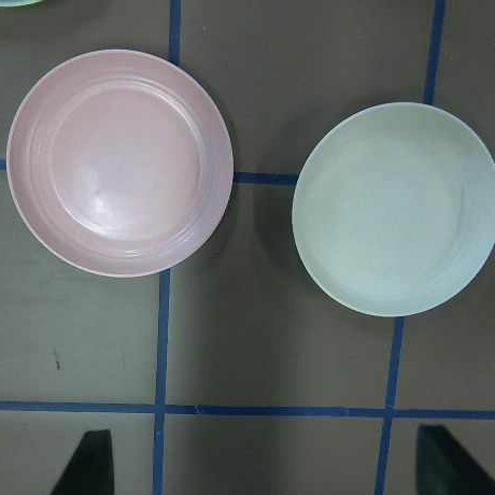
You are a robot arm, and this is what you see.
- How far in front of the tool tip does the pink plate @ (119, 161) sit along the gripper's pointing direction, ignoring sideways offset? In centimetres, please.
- 32.3 centimetres
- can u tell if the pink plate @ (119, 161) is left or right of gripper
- left
